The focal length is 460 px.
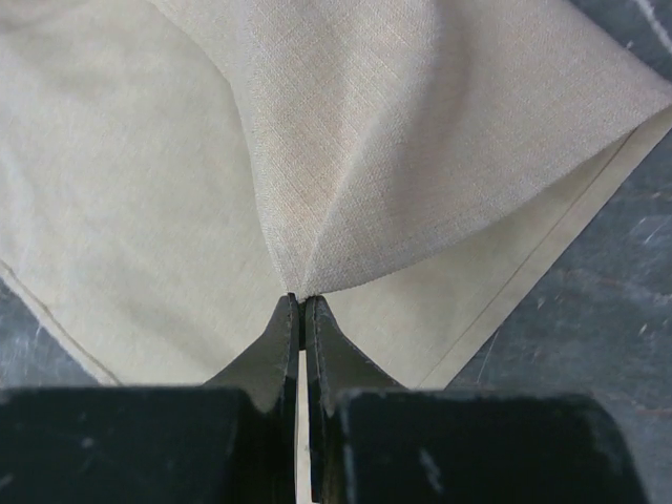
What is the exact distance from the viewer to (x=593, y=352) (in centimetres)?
19.9

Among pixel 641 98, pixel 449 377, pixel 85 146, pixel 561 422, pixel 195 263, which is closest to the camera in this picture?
pixel 561 422

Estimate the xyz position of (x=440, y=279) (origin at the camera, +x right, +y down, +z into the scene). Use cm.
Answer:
(4.9, 1.3, 21.7)

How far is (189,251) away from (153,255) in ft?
0.083

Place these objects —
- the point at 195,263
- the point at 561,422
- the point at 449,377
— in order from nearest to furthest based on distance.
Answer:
the point at 561,422 < the point at 449,377 < the point at 195,263

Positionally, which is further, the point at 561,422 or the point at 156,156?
the point at 156,156

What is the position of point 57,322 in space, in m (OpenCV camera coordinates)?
(-0.184, 0.047, 0.288)

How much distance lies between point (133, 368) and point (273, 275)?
4.39 inches

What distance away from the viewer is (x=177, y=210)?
258 mm

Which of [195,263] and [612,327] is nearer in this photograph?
[612,327]

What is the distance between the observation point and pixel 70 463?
30 millimetres

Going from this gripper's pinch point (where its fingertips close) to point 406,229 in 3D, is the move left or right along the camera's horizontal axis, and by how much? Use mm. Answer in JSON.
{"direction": "right", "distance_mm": 37}

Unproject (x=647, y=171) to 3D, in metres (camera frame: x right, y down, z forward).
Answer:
(0.127, -0.033, 0.192)

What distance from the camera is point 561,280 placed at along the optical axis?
0.202m

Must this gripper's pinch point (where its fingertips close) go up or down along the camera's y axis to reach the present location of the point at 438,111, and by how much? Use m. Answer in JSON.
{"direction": "up", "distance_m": 0.073}

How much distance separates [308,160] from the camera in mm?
168

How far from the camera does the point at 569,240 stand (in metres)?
0.201

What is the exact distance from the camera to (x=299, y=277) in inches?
6.08

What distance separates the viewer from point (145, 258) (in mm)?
266

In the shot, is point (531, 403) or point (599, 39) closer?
point (531, 403)

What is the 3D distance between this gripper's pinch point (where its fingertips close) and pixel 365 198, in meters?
0.046

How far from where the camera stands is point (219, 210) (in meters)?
0.250

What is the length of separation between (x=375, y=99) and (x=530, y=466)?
6.43 inches

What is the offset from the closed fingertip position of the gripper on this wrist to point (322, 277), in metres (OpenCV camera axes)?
(0.006, -0.009, 0.006)

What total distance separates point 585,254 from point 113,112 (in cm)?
26.7

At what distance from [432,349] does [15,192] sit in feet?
0.948

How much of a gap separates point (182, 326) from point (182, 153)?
0.327ft
